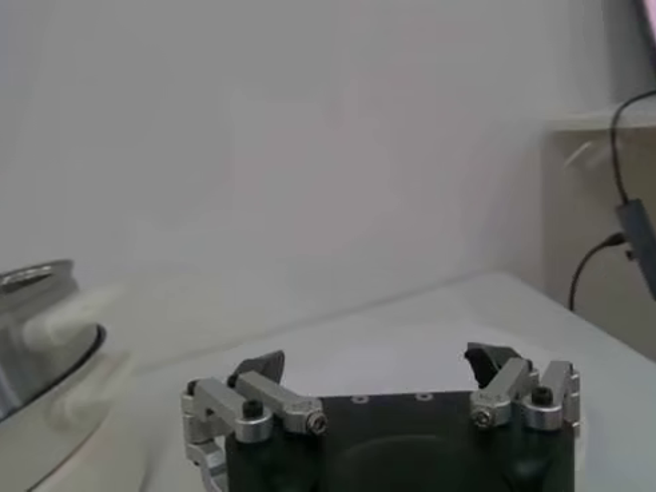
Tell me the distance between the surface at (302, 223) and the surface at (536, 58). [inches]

16.9 inches.

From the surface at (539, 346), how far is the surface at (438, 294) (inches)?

8.9 inches.

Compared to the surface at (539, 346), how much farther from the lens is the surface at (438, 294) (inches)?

8.5 inches.

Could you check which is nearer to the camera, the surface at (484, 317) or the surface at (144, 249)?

The surface at (484, 317).

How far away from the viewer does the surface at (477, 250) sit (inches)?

28.0 inches.

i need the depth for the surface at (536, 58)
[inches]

25.4 inches.

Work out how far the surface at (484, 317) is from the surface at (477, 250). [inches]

6.5 inches.

